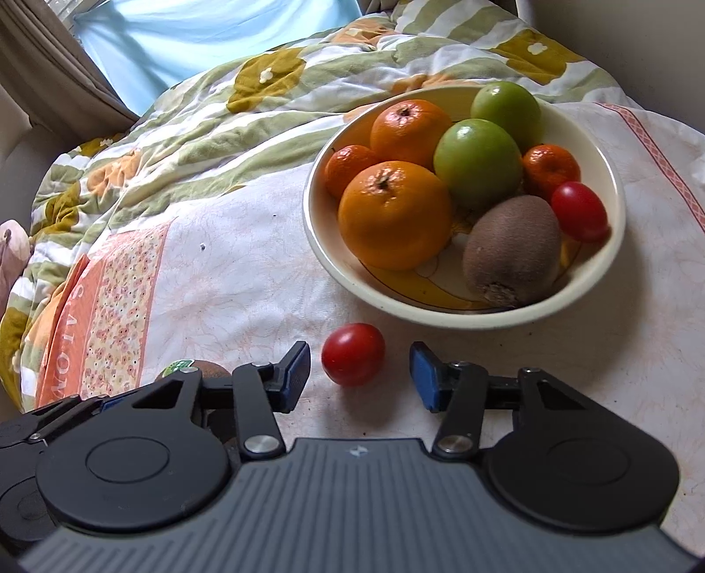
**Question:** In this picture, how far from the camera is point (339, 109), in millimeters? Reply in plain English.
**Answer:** Point (339, 109) has a depth from the camera of 634 millimeters.

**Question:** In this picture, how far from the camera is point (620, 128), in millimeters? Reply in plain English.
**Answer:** Point (620, 128) has a depth from the camera of 198 millimeters.

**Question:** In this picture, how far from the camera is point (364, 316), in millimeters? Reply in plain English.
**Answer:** Point (364, 316) has a depth from the camera of 188 millimeters.

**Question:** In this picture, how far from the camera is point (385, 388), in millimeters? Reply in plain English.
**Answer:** Point (385, 388) has a depth from the camera of 164 millimeters.

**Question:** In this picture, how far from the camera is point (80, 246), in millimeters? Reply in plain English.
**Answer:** Point (80, 246) has a depth from the camera of 717 millimeters.

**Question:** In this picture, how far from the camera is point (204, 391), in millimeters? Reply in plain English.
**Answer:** Point (204, 391) has a depth from the camera of 85 millimeters.

